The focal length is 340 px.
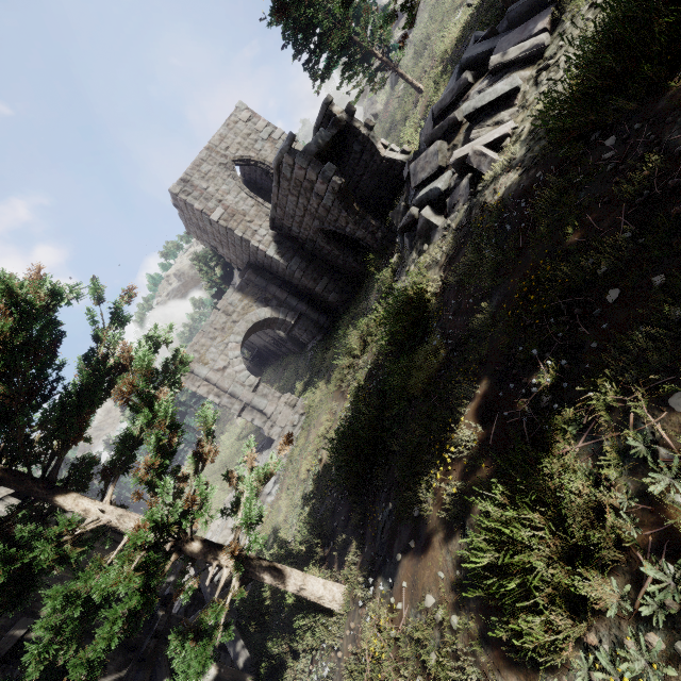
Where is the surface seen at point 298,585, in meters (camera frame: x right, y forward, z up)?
(-0.68, 5.49, -3.95)

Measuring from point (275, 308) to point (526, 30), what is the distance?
14365mm

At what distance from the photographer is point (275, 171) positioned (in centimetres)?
1205

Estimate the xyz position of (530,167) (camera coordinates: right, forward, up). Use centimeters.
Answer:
(284, 509, 258)

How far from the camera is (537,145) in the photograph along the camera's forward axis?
15.7 feet

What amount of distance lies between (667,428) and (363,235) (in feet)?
38.4

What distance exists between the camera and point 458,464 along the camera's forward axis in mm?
3766

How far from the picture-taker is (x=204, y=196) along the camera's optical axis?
15820 millimetres

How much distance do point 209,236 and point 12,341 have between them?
15827 mm

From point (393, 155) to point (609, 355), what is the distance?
1271cm

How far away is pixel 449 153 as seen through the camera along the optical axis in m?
8.02

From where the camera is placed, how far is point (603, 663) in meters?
2.01

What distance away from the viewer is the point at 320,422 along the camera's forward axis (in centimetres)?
1280

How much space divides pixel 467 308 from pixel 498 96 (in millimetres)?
4585

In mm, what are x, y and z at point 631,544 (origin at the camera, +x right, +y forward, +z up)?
(1845, 2158, -1292)

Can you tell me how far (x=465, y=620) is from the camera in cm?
296

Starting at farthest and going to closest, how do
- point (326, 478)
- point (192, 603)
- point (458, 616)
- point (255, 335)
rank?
point (255, 335), point (192, 603), point (326, 478), point (458, 616)

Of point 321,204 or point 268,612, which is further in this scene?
point 321,204

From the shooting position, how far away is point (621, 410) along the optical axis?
8.24 ft

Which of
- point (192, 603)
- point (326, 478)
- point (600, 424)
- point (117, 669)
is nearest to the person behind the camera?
point (600, 424)

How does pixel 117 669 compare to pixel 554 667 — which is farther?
pixel 117 669

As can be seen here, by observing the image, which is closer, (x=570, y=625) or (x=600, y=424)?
(x=570, y=625)

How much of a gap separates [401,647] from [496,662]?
4.08 ft
